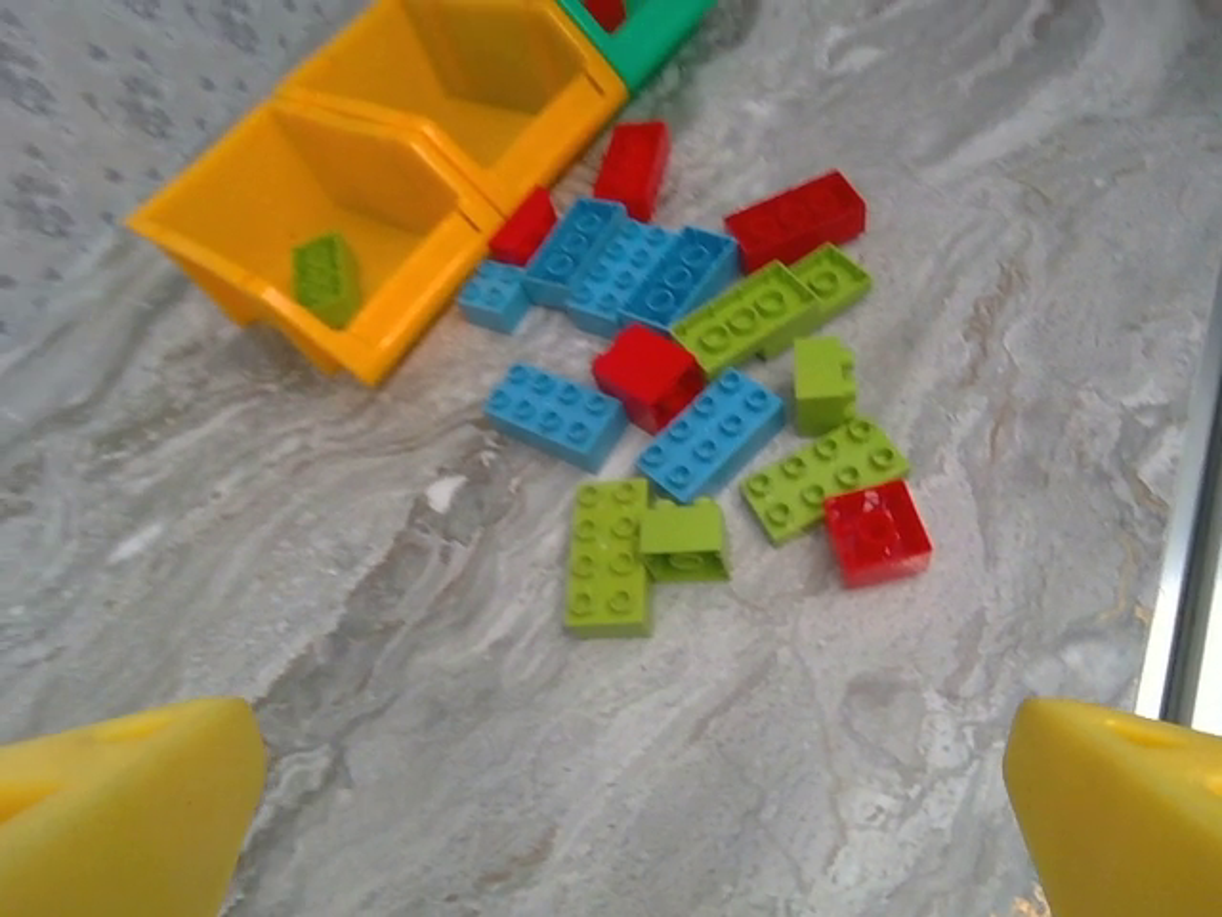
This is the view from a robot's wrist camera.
If the gripper fingers can only open to 5.5 centimeters, is the small lime brick located at column 684, row 549 narrow enough to fit between them?
[A] No
[B] Yes
B
Right or left: which way would the green brick located at column 854, row 457 need to move to be horizontally centred in the frame?
[A] right
[B] left
B
